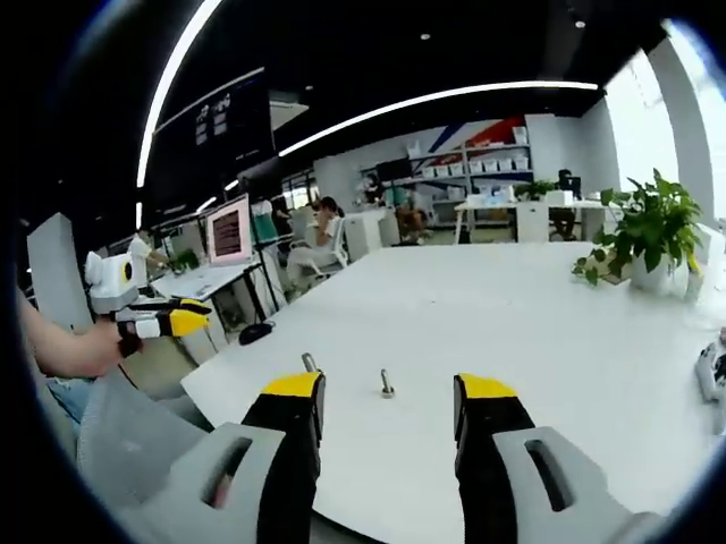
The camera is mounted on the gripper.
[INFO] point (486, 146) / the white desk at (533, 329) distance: 532 cm
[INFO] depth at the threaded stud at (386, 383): 35 cm
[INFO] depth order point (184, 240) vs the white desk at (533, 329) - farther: point (184, 240)
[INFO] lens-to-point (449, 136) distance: 488 cm
